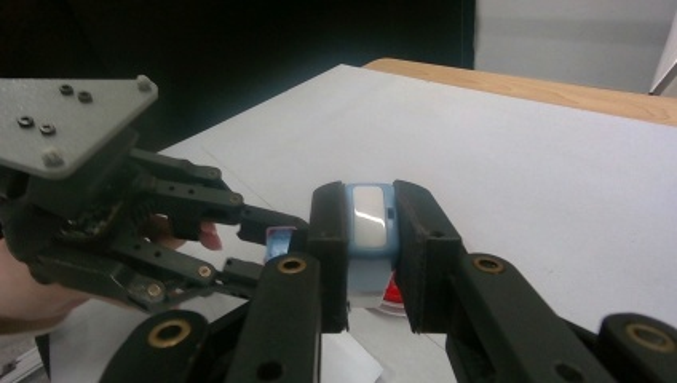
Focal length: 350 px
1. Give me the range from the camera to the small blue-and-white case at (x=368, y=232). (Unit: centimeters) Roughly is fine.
9 cm or so.
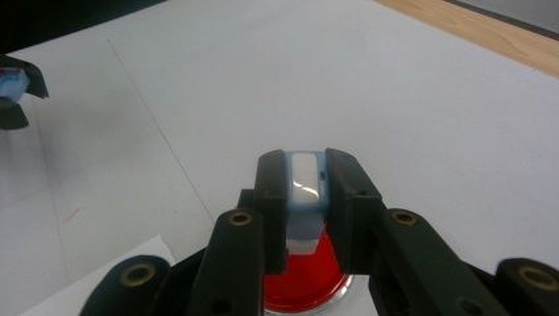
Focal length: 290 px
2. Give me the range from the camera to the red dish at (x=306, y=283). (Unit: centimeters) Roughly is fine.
15 cm or so.
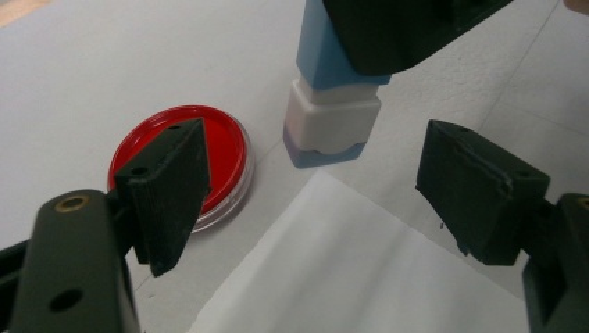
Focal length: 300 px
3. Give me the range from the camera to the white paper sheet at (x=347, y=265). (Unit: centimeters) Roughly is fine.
14 cm or so.
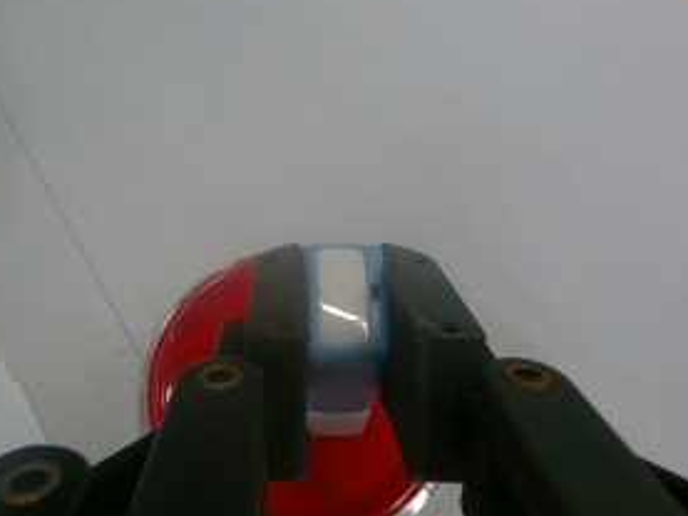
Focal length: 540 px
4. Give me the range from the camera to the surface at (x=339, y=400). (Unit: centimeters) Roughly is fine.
10 cm or so.
